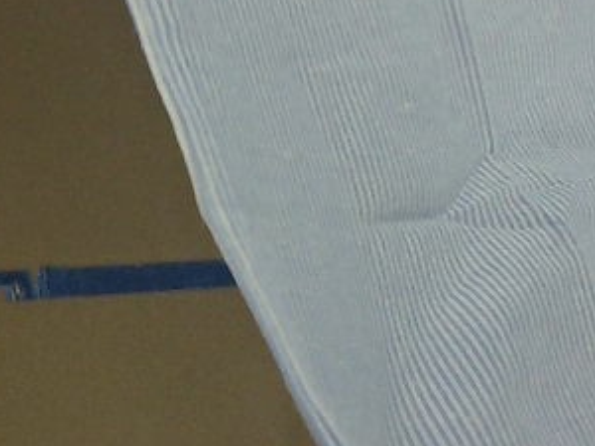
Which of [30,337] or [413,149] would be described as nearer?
[413,149]

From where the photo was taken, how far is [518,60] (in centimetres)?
28.5

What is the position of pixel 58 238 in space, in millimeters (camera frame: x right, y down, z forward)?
(-76, 5, 299)

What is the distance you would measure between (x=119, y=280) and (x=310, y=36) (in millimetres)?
101

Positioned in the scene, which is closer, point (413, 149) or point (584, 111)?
point (413, 149)

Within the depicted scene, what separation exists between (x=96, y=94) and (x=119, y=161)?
0.076 ft

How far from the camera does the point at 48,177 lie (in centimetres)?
29.6

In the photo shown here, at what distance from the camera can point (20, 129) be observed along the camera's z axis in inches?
11.44

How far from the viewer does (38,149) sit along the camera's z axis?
29.4 centimetres

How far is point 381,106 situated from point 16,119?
0.115 meters

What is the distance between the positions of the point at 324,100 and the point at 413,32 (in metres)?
0.037

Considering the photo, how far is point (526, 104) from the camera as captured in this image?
0.284 meters

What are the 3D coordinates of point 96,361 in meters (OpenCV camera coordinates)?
(-0.063, 0.043, 0.298)

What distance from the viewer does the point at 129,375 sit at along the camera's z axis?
30.2 centimetres

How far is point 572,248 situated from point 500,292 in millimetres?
30

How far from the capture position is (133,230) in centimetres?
30.5

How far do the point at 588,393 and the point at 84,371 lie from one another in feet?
0.499

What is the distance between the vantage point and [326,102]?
25.6 cm

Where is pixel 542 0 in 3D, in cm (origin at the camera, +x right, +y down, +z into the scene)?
(7.9, -7.1, 28.9)

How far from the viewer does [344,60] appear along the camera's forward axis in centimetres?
25.9
